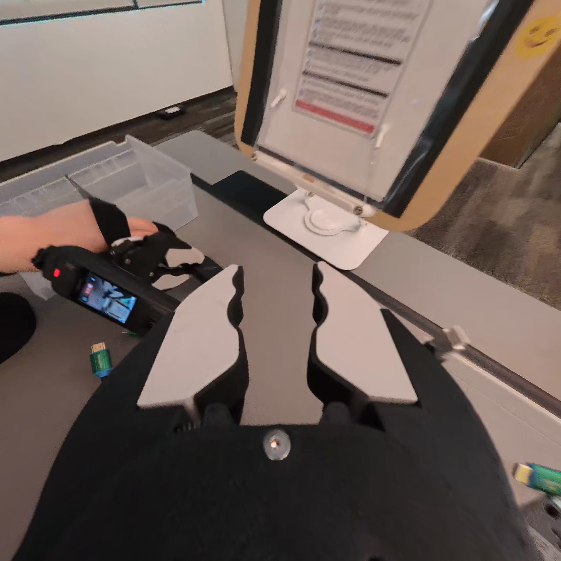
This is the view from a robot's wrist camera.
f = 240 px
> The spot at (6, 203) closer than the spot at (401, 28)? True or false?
False.
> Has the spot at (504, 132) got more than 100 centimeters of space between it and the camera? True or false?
True.
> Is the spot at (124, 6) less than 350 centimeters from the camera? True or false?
True.
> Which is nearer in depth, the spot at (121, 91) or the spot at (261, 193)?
The spot at (261, 193).
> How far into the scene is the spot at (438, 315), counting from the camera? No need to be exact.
Around 37 centimeters.
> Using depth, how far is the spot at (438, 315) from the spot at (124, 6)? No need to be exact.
Around 328 centimeters.
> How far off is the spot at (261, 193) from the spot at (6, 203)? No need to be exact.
Around 46 centimeters.
